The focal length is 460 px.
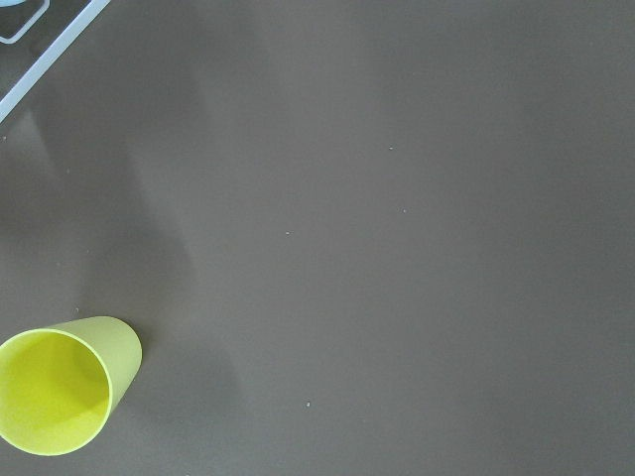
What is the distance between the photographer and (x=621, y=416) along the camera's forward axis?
368mm

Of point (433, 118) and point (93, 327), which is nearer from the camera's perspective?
point (93, 327)

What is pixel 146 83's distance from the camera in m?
0.34

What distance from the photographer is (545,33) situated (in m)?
0.35

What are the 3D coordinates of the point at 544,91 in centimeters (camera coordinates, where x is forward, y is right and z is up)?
(35.2, 17.3, 11.4)

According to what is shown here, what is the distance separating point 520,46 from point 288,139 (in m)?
0.19

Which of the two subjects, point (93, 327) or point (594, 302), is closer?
point (93, 327)

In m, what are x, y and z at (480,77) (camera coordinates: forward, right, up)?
(0.349, 0.123, 0.124)

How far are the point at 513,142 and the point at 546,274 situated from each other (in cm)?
10.6

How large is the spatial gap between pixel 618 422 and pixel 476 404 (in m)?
0.12

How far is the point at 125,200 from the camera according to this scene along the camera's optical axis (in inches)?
13.58

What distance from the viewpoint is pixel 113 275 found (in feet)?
1.14

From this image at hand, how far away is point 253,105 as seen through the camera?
1.131 ft

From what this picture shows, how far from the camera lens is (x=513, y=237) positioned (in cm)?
35.8

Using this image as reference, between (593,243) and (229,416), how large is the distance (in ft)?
1.03

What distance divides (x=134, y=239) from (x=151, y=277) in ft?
0.10

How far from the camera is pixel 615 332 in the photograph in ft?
1.20

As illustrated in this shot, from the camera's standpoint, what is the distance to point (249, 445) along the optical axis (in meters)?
0.36

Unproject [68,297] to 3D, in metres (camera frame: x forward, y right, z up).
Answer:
(0.347, -0.187, -0.042)

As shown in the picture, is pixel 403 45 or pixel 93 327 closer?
pixel 93 327

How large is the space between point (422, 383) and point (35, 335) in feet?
0.89
